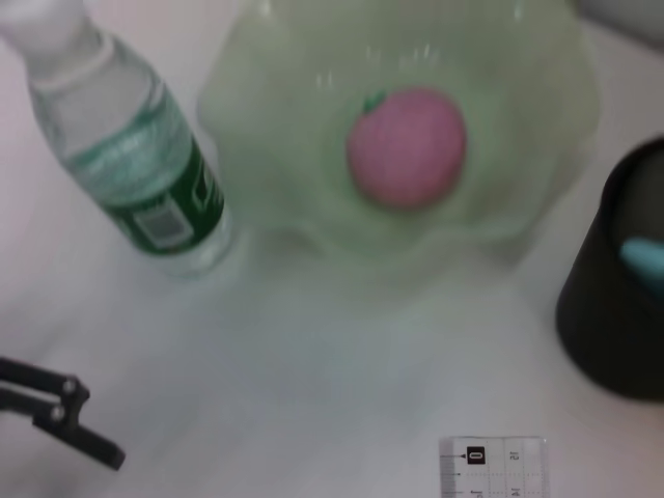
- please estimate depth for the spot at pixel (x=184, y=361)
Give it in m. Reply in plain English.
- The distance from the camera to the spot at pixel (x=184, y=361) comes out to 0.347m.
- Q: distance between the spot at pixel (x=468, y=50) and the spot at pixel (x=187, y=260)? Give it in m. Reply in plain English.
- distance from the spot at pixel (x=468, y=50) to the spot at pixel (x=187, y=260) is roughly 0.218m
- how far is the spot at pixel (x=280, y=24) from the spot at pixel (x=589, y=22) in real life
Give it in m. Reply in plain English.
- The segment joining the spot at pixel (x=589, y=22) and the spot at pixel (x=280, y=24) has a length of 0.207m.
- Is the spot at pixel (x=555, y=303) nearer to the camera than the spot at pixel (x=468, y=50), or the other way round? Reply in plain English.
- Of the spot at pixel (x=468, y=50) and the spot at pixel (x=555, y=303), nearest the camera position is the spot at pixel (x=555, y=303).
